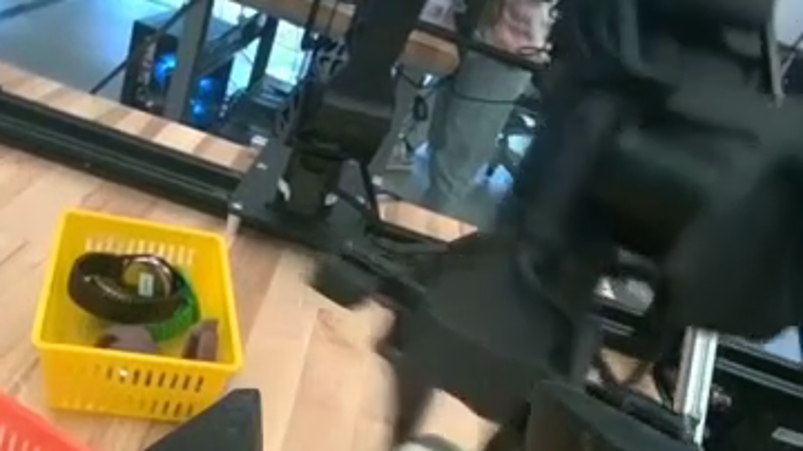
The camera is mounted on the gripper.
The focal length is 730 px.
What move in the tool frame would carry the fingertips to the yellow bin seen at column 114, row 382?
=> It's 13.7 centimeters to the left, 13.3 centimeters down and 26.5 centimeters forward in the gripper's frame.
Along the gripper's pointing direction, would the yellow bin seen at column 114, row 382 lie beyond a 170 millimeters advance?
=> yes
